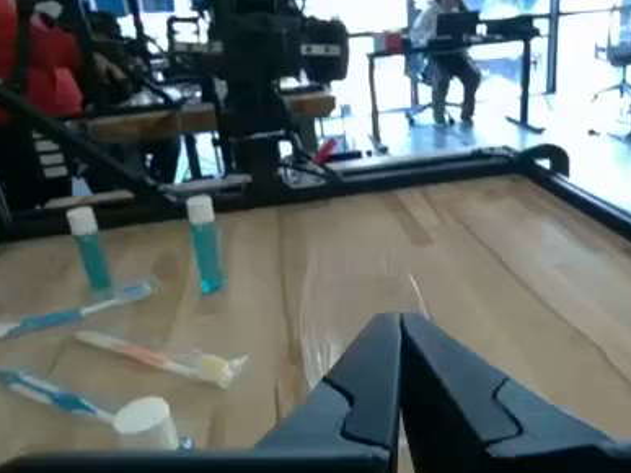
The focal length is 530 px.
Along the camera's viewing axis, point (537, 341) is 38 cm out.
Depth comparison of point (75, 232) and point (445, 98): the farther is point (445, 98).
Relative to the camera, point (139, 124) sits at a depth of 169 cm.
For point (566, 53) versus point (207, 318), closer to the camera is point (207, 318).
Looking through the camera, point (460, 46) is about 375 cm away.
